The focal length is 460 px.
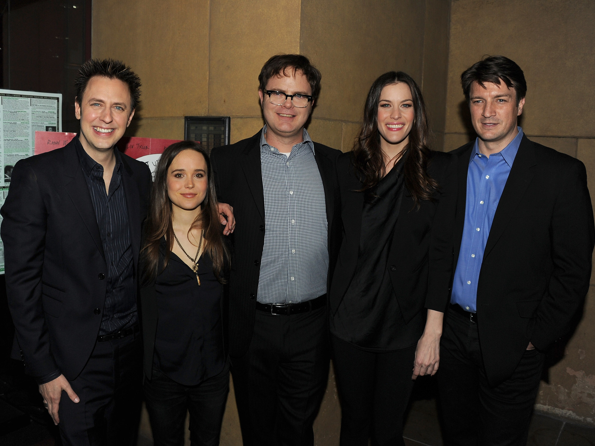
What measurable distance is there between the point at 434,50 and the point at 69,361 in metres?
3.94

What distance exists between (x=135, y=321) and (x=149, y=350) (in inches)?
6.8

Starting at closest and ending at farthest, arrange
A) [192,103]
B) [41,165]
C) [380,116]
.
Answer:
1. [41,165]
2. [380,116]
3. [192,103]

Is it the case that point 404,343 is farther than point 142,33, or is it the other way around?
point 142,33

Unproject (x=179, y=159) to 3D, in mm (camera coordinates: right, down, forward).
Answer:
(-628, -335, 2425)

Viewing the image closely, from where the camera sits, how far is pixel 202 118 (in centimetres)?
320

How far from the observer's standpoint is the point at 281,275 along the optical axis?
8.31ft

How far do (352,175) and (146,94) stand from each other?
6.24ft

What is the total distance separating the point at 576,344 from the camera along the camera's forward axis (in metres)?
4.06

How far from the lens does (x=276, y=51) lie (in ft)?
9.39

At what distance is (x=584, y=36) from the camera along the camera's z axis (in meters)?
3.87

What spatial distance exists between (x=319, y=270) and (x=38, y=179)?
1.50 metres

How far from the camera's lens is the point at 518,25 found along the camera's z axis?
4.15m

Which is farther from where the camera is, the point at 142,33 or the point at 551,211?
the point at 142,33

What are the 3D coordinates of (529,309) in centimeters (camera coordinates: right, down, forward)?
(115, 43, 230)

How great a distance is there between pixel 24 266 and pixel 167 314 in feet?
2.23

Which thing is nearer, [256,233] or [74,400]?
[74,400]

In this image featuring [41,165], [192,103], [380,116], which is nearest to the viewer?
[41,165]

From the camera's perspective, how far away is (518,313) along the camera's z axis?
230 cm

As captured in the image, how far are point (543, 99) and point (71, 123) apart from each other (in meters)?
4.02

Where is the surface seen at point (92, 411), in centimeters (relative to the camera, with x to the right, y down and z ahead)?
(-99, 91, 221)

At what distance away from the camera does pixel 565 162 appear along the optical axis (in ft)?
7.45

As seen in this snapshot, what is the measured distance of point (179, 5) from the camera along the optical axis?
326 centimetres
